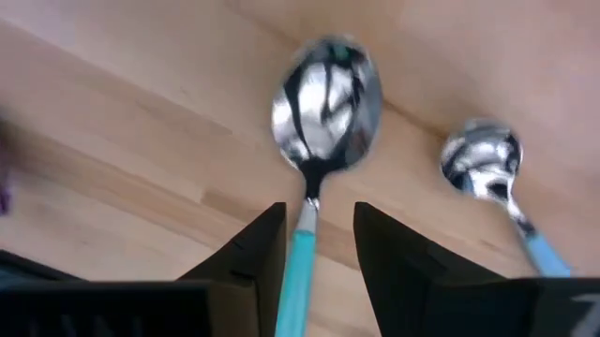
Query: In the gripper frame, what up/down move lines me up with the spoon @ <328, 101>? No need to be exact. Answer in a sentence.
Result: The gripper should go 4cm up.
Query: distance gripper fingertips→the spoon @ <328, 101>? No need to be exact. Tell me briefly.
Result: Approximately 4cm.
